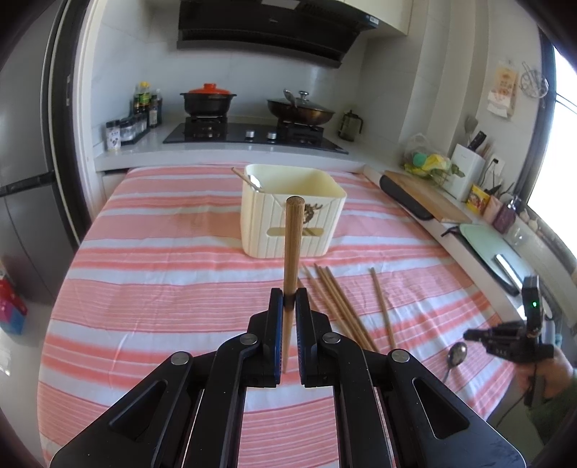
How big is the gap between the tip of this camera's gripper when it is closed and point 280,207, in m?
0.213

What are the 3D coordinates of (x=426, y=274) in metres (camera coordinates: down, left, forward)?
(0.082, -0.316, 0.427)

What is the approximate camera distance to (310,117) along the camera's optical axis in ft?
2.805

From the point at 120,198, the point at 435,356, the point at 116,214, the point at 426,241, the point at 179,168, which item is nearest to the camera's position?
the point at 435,356

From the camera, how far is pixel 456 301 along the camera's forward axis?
369 mm

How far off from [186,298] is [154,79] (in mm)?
1209

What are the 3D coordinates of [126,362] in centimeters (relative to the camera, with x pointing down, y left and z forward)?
(15.2, 19.6, 18.7)

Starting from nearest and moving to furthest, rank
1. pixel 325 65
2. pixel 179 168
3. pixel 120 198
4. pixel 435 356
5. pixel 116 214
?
pixel 435 356
pixel 116 214
pixel 120 198
pixel 179 168
pixel 325 65

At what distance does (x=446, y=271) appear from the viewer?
1.459 feet

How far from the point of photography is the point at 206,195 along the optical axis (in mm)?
517

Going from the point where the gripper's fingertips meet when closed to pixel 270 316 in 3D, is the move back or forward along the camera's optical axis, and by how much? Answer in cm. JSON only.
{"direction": "back", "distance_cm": 3.9}

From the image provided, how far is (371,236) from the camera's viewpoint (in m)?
0.501

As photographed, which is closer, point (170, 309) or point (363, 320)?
point (170, 309)

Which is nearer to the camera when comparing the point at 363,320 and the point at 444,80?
the point at 363,320

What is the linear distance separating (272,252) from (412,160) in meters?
0.894

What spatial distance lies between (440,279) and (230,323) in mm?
454

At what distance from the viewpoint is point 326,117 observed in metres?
0.903

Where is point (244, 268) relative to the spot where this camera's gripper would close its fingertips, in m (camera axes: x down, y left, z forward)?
(0.014, 0.068, 0.228)

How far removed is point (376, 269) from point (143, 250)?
0.441m

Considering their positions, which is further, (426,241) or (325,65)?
(325,65)

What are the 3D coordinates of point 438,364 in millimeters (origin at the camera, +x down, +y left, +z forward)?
(202, -242, 251)

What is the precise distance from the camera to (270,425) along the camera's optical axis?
0.579 ft

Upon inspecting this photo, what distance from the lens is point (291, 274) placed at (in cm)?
10.2

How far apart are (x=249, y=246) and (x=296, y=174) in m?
0.173

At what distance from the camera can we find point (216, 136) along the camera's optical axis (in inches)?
30.84

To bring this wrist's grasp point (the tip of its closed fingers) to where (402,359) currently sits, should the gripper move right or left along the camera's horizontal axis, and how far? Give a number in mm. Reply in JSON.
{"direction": "right", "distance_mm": 40}

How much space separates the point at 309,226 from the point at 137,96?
1.067m
